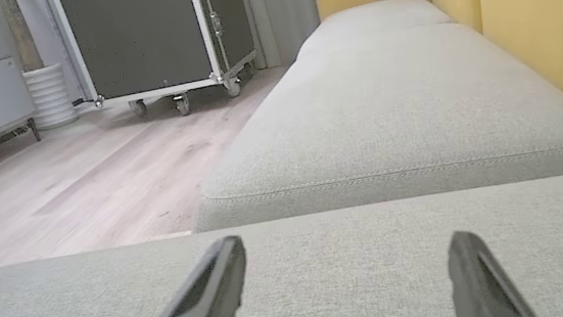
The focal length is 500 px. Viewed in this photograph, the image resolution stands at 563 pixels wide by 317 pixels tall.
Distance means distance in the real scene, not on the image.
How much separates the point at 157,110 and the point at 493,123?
2.63m

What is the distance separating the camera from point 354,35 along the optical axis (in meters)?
1.58

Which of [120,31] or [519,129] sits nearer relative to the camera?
[519,129]

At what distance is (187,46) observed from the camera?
266.6cm

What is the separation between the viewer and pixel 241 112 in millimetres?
2548

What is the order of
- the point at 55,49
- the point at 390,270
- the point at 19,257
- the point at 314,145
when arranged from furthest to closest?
the point at 55,49
the point at 19,257
the point at 314,145
the point at 390,270

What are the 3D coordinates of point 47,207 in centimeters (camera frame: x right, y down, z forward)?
(-82.5, 17.8, 188.4)

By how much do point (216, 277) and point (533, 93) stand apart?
0.73m

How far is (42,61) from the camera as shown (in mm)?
3426

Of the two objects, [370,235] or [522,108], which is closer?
[370,235]

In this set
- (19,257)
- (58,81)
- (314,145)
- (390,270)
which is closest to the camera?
(390,270)

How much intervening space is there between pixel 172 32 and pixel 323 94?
1.91m

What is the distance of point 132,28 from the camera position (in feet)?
8.77

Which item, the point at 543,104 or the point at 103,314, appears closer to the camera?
the point at 103,314

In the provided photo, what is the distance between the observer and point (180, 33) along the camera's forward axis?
2.64m

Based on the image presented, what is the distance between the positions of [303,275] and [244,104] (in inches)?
94.44

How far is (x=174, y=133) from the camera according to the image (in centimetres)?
250.0

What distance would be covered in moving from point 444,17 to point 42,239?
1488 millimetres

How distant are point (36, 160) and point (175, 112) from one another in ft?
2.37

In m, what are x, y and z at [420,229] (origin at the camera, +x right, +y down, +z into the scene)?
(0.107, 0.055, 0.378)

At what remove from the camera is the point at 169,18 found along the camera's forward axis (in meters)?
2.63

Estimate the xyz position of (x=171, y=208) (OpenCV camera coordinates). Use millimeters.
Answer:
(-336, 156, 1595)

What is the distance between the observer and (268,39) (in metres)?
3.64
